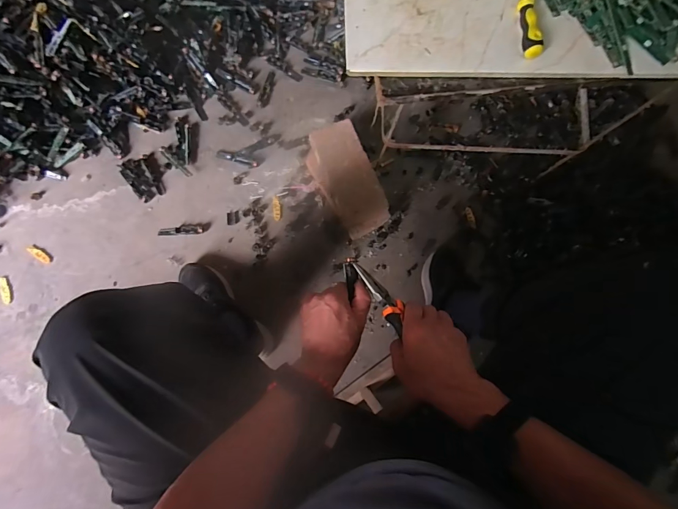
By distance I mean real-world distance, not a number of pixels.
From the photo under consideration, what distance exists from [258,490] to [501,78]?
1.691ft

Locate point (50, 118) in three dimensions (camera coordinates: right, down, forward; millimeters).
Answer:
(-616, -290, 775)

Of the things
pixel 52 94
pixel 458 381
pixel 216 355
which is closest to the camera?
pixel 458 381

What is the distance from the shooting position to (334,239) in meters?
0.834

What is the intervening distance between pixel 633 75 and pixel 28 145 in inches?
42.02

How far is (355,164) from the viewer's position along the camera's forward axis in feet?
2.469

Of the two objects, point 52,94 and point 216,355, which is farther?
point 52,94

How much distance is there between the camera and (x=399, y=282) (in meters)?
0.824

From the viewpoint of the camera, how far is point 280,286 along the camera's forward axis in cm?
83.0

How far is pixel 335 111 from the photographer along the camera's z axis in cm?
88.5

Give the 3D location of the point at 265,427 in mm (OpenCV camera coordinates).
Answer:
(-71, 169, 353)

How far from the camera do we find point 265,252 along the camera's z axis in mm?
820

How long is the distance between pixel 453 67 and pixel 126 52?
0.710 m

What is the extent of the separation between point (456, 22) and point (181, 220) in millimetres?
664

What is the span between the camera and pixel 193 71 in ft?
2.783

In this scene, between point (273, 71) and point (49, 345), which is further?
point (273, 71)

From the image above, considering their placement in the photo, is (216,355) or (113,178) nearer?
(216,355)

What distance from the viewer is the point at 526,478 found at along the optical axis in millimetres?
326

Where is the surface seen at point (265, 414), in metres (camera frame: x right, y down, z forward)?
(-0.073, 0.160, 0.364)

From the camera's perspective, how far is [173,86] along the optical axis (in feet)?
2.781

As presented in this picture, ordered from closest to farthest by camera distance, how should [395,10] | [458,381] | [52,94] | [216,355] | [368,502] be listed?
[368,502] < [458,381] < [395,10] < [216,355] < [52,94]

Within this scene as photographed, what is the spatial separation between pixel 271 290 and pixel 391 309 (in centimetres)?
44.6

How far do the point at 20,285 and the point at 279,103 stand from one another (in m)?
0.701
